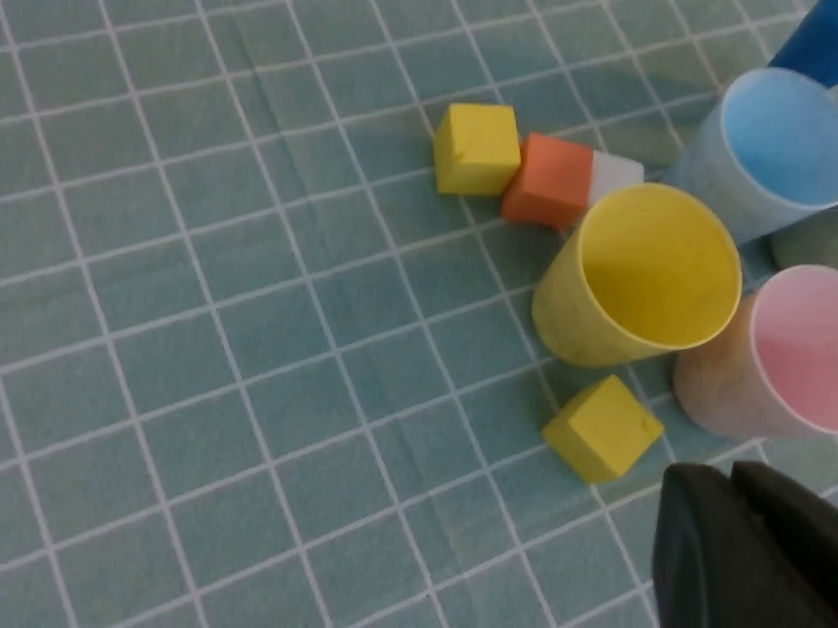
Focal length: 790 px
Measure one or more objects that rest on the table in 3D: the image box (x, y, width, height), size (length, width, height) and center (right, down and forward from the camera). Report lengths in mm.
1. yellow cube: [542, 375, 122, 108], [39, 38, 37], [85, 58, 386] mm
2. yellow cup: [533, 183, 209, 183], [72, 70, 87], [95, -9, 385] mm
3. yellow cube: [433, 103, 88, 92], [40, 36, 38], [27, -84, 423] mm

